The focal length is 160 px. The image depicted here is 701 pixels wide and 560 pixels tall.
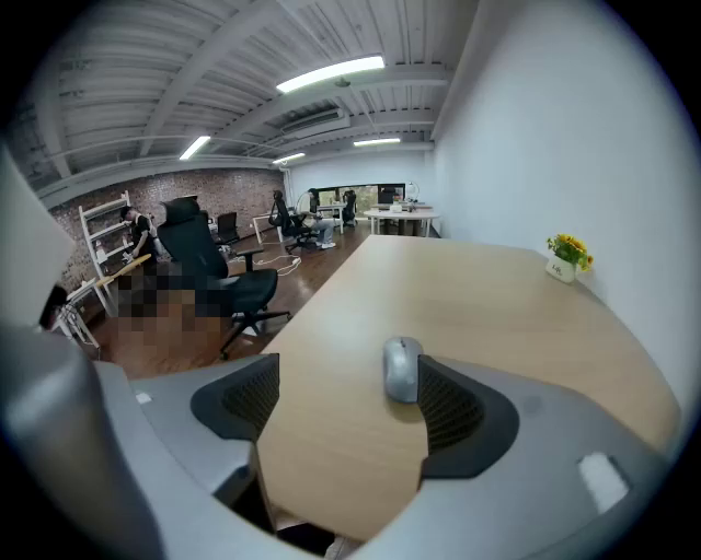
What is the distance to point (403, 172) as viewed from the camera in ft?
16.589

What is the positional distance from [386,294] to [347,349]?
0.191m

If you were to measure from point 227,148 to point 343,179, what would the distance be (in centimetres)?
404.7

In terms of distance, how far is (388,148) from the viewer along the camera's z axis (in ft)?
14.897

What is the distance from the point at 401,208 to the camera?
2.051 metres

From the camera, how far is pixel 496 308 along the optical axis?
0.316 metres

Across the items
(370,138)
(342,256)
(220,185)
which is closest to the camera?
(342,256)

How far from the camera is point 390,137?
451.5 cm

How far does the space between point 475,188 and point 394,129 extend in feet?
14.797

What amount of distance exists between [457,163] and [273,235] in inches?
200.31

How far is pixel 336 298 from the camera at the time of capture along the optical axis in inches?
16.40

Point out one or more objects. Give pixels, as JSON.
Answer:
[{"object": "mouse", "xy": [403, 369]}]

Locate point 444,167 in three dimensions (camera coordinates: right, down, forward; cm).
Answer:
(217.1, -256.2, 309.3)

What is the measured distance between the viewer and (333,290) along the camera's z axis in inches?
17.73

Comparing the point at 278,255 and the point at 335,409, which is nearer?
the point at 335,409

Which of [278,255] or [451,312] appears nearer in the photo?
[451,312]

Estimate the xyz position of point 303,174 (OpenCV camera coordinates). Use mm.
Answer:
(-1830, -4182, 5858)

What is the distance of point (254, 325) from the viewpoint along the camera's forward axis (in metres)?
1.257
